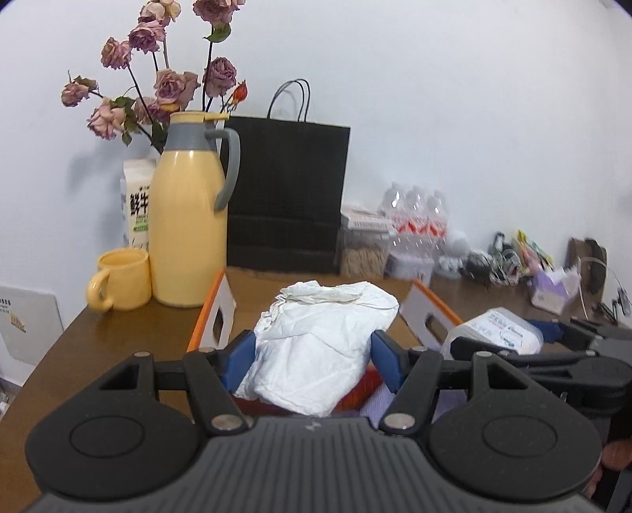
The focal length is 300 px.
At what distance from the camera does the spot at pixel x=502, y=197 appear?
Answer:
approx. 781mm
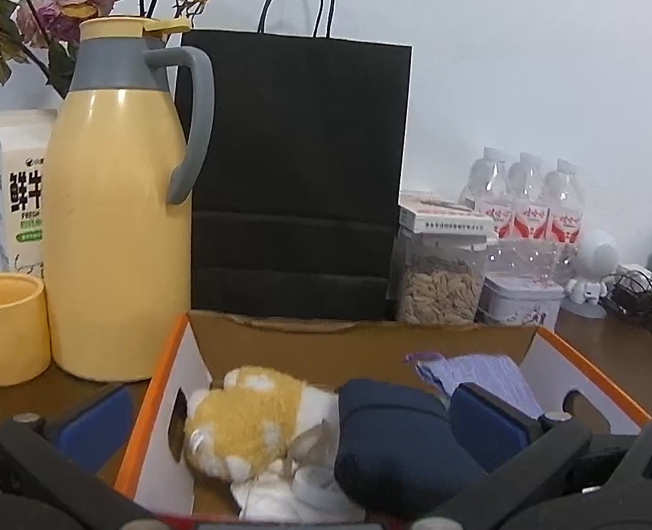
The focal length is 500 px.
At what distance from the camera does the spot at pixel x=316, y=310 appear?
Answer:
approx. 569mm
